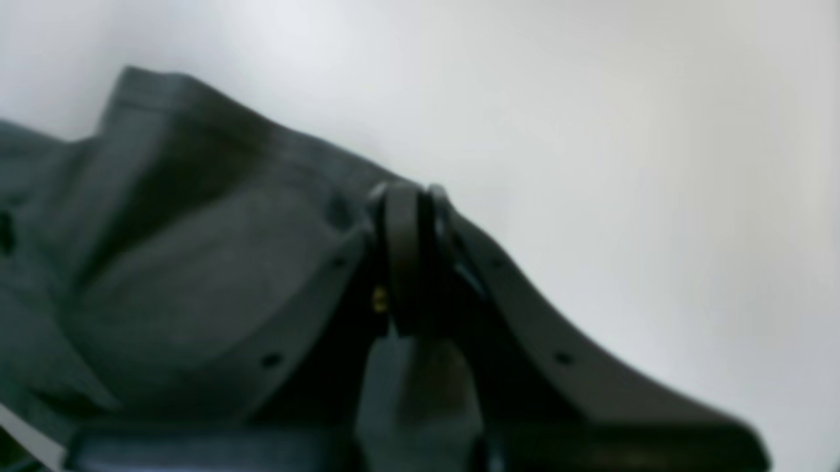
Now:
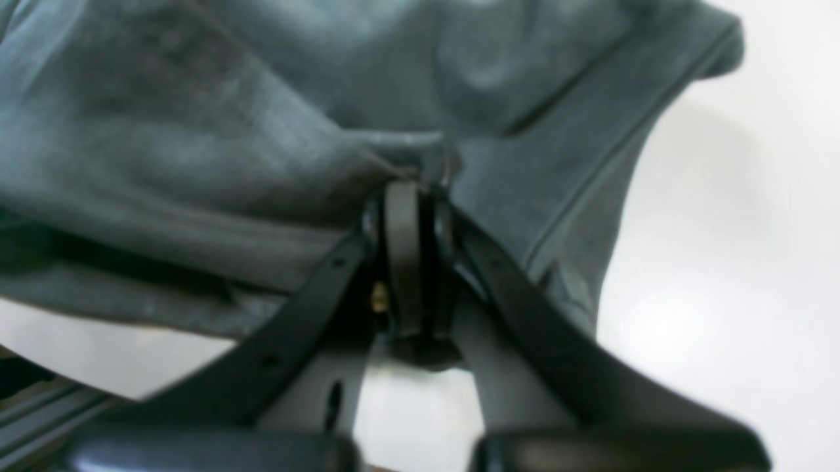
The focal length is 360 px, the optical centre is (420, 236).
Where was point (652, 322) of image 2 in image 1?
out of view
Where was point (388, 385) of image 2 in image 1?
out of view
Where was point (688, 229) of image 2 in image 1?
out of view
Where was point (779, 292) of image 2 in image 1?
out of view
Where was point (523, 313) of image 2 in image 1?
on the gripper
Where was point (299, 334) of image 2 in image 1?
on the gripper
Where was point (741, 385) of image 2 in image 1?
out of view
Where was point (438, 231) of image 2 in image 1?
on the gripper
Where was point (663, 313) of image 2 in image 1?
out of view
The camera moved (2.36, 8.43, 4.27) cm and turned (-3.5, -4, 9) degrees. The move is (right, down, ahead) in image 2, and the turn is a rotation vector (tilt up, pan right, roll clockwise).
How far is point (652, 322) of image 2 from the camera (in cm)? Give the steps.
Same point in image 1: out of view, so can't triangulate
Depth ≈ 11.2 cm
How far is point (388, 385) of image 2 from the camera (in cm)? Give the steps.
Same point in image 1: out of view, so can't triangulate
Depth ≈ 12.4 cm
